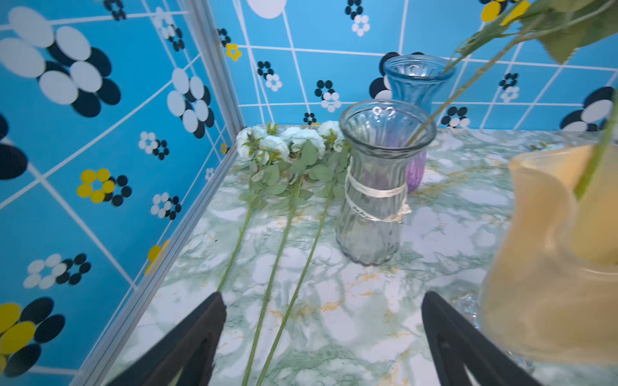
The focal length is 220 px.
depth of the point at column 482, row 166 relative to the point at column 417, row 361, how much more
Report lengths in m. Reply in plain English.
Depth difference is 0.234 m.

depth of the point at column 547, row 114 relative to the point at column 339, row 365, how much more
Report lengths in m. Reply in plain English.
Depth difference is 0.295 m.

depth of the point at column 287, row 303 relative to the point at column 404, row 154, how much more
Report lengths in m. Reply in plain English.
Depth difference is 0.099 m.

How far does the point at column 347, row 213 lie from the point of view of this shot? Report lengths in m. Reply in plain English.
Close to 0.306 m.

Not the pixel distance, the real one: how far is the point at column 547, row 114 from the point at column 404, row 154? Report lengths in m. Reply in plain English.
0.623 m or so.

